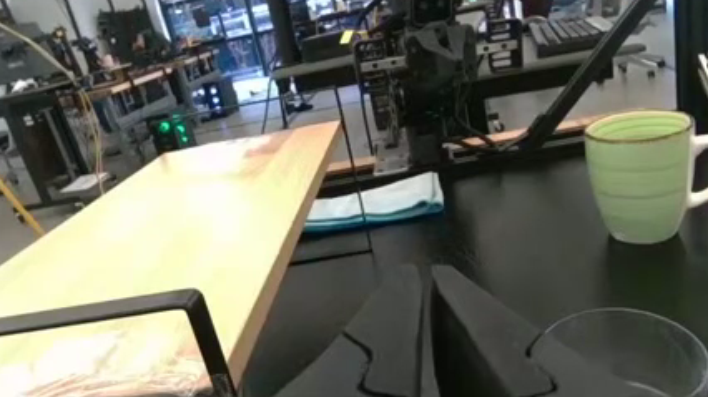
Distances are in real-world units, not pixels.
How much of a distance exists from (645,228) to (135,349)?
16.68 inches

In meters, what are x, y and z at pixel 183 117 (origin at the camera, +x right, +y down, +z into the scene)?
(-1.578, -0.756, 5.070)

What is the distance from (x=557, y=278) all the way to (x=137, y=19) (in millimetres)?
5045

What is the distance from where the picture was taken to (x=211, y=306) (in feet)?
0.81

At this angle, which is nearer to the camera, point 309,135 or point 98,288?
point 98,288

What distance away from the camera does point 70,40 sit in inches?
177.42

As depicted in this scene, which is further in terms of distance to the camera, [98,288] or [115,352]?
[98,288]

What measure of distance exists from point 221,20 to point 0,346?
5.14 m

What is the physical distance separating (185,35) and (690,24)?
491.6 centimetres

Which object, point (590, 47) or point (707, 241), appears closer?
point (707, 241)

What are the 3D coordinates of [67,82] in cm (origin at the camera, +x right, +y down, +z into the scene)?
(-209.8, -85.2, 401.6)

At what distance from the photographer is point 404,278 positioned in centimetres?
9.8

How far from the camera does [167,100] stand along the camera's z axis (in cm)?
494.8

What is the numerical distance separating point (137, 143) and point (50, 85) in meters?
0.90

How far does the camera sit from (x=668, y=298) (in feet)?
1.30

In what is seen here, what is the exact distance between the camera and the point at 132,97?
487.0 centimetres

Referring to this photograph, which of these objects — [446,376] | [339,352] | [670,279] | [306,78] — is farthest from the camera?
[306,78]

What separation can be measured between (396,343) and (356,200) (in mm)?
642

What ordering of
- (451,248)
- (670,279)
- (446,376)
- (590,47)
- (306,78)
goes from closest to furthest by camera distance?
1. (446,376)
2. (670,279)
3. (451,248)
4. (590,47)
5. (306,78)

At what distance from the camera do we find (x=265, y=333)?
484mm

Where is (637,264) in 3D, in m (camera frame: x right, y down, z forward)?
(0.242, 0.057, 0.447)

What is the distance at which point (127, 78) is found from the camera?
4.67 meters

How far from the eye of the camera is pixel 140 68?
189.71 inches
